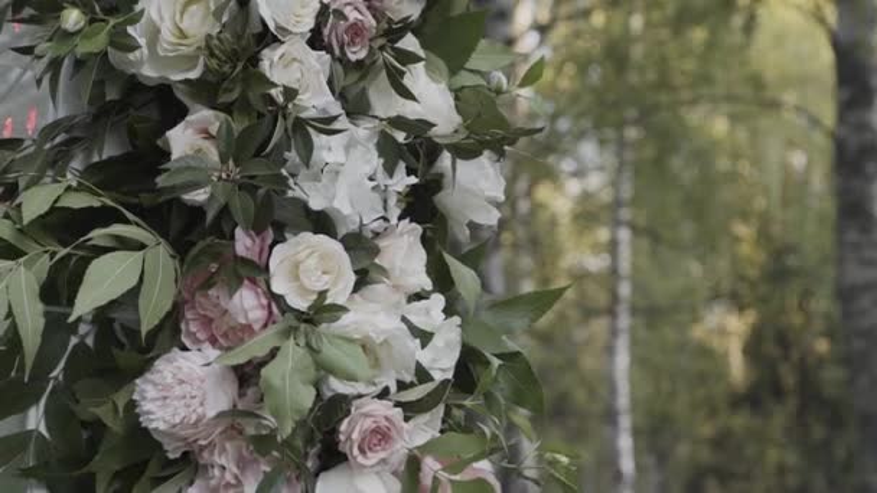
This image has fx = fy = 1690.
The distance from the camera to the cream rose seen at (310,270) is 1.45 m.
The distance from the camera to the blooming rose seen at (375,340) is 1.47 m.
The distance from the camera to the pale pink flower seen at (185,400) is 1.42 m.
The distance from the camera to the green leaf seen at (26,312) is 1.39 m.
